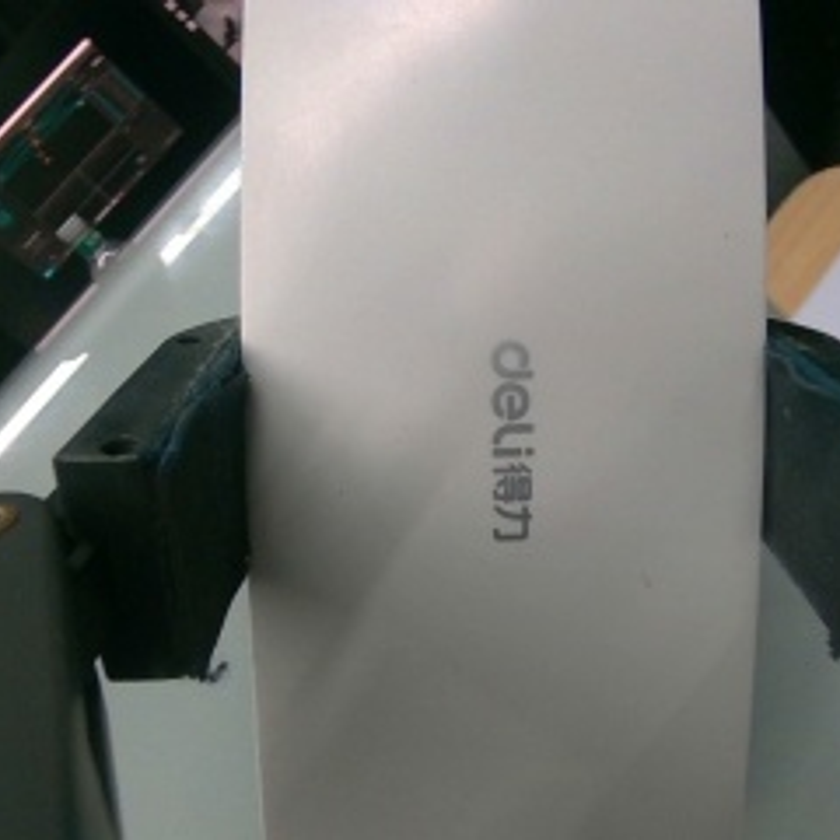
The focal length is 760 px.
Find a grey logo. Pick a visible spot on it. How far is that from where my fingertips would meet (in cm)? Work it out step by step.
Where the fingertips would meet: pixel (489, 387), depth ~ 10.8 cm
Grey logo: pixel (512, 449), depth ~ 9.8 cm
Ahead = object depth - fingertip depth = 9.8 - 10.8 = -1.0 cm
Right of the fingertips ~ 0.3 cm
Down from the fingertips ~ 0.8 cm
Distance = sqrt(ahead**2 + right**2 + down**2) = sqrt((-1.0)**2 + 0.3**2 + 0.8**2) = 1.3 cm
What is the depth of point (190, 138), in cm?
139.3
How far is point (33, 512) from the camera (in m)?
0.073
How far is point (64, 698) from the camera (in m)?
0.054
